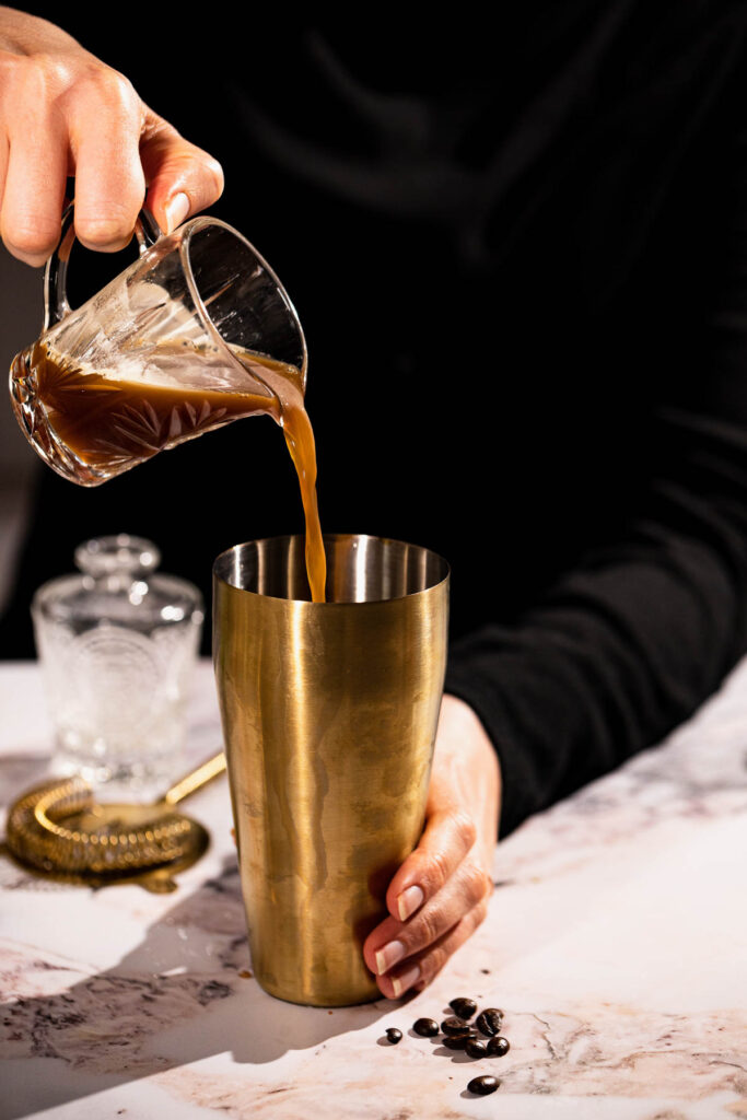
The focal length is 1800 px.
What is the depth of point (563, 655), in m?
0.890
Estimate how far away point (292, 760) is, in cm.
64.5
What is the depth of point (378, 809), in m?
0.657
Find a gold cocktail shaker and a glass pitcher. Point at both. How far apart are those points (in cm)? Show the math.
Gold cocktail shaker: pixel (325, 744), depth ≈ 64.1 cm
Glass pitcher: pixel (158, 352), depth ≈ 66.3 cm
Difference in the image plane ≈ 15.5 cm
Depth difference = 66.3 − 64.1 = 2.2 cm
Total distance = √(difference in the image plane² + depth difference²) = √(15.5² + 2.2²) = 15.7 cm
